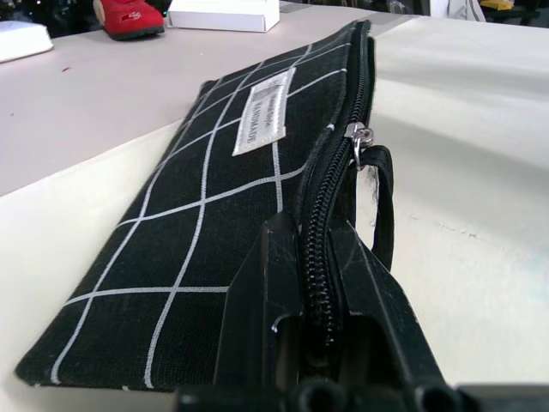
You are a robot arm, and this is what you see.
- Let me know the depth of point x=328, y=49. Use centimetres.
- About 16.9 centimetres.
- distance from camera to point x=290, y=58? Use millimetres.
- It's 201 millimetres away.
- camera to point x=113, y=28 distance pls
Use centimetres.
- Looks like 46.6 centimetres.
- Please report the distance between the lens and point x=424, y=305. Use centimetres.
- Approximately 13.7 centimetres.
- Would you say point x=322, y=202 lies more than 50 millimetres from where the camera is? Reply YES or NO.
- YES
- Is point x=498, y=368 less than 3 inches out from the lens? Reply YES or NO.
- NO
